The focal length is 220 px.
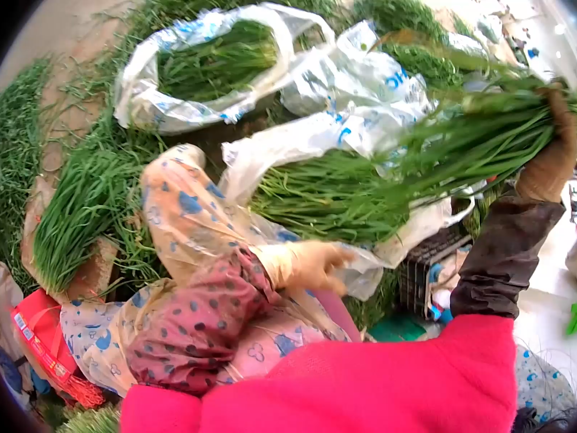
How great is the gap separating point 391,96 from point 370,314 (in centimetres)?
99.2

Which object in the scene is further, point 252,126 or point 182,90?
point 252,126

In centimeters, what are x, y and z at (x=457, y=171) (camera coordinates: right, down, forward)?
(17.5, -4.8, 17.7)

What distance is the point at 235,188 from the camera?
14.36 inches

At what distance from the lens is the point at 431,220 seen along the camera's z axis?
461 millimetres

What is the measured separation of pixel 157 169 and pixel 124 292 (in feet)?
1.50

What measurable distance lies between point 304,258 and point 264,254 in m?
0.05

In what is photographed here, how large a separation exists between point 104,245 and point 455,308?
2.444ft

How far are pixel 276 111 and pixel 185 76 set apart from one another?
0.38m

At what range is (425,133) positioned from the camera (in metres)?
0.20

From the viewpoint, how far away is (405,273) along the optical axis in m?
0.94

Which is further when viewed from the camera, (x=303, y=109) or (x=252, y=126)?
(x=252, y=126)

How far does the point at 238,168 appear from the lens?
350mm

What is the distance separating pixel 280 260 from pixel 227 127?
0.69 meters

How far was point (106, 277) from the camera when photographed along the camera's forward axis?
1.363 ft

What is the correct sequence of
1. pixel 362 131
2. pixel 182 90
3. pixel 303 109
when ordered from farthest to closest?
1. pixel 303 109
2. pixel 182 90
3. pixel 362 131

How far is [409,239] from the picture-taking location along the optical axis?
49.9 centimetres

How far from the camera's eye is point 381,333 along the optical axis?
3.088 ft

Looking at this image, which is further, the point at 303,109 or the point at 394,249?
the point at 303,109

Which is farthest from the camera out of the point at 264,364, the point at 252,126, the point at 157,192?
the point at 252,126

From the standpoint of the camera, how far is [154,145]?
0.57 meters

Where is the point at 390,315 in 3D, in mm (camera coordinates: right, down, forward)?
(546, 542, 1023)

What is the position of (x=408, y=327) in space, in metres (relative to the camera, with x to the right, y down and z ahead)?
(0.586, 0.551, 0.878)
